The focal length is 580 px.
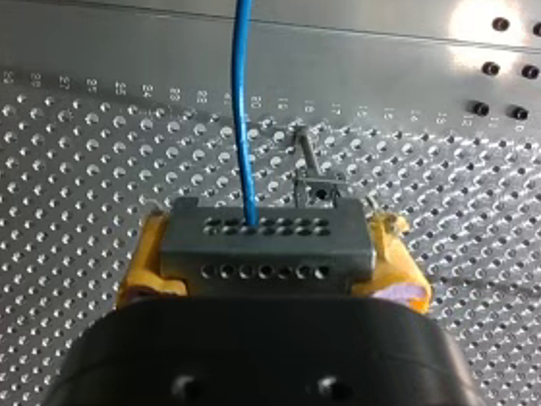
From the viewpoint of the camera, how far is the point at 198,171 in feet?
1.55

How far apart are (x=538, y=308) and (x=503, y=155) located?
0.491ft

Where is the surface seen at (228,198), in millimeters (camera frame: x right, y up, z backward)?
(-35, 4, -483)

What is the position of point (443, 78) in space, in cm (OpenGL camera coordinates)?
(13.2, 9.5, -44.7)

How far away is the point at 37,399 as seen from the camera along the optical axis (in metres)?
0.55

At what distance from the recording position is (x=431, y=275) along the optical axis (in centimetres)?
50.8

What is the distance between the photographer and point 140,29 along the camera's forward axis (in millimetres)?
436

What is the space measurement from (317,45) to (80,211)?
0.777 feet

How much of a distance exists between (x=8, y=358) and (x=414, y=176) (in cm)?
40.2

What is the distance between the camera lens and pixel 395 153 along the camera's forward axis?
46.9 centimetres

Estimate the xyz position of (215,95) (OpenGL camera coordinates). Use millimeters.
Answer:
(-43, 83, -453)

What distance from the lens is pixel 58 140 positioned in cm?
46.6

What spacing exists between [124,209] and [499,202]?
312mm

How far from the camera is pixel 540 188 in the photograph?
1.569 feet

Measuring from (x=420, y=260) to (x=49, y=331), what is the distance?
0.34 m

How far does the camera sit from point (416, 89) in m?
0.45

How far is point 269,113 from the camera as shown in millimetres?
458

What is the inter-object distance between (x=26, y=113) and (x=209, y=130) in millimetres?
144
